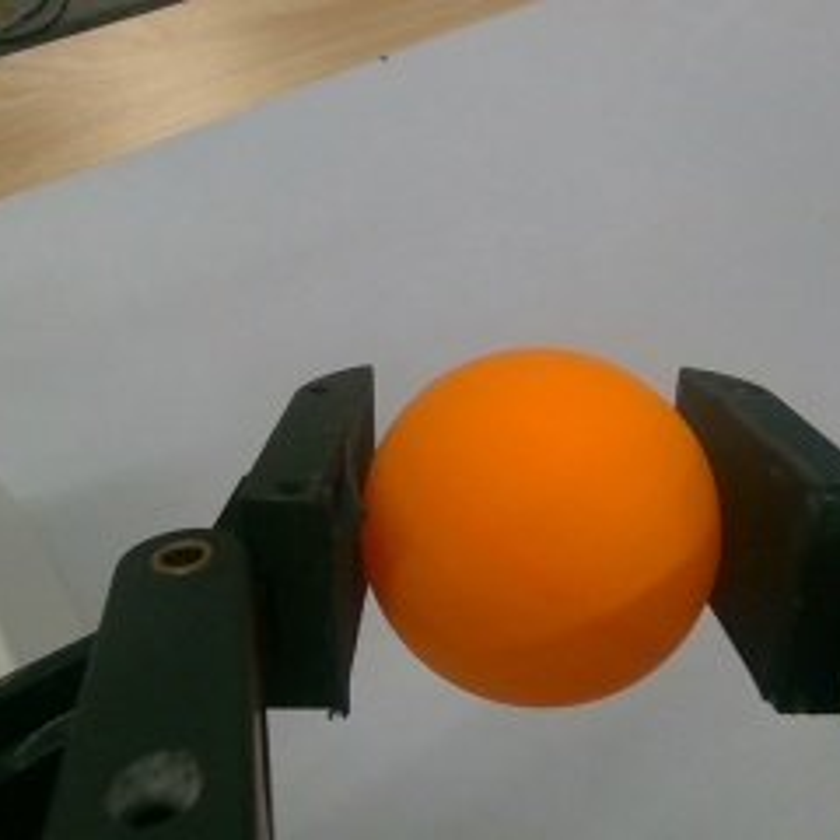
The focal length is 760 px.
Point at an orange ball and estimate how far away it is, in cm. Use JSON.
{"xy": [544, 533], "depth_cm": 7.9}
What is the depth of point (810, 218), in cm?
30.0
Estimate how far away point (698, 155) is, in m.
0.311
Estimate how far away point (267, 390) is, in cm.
24.3
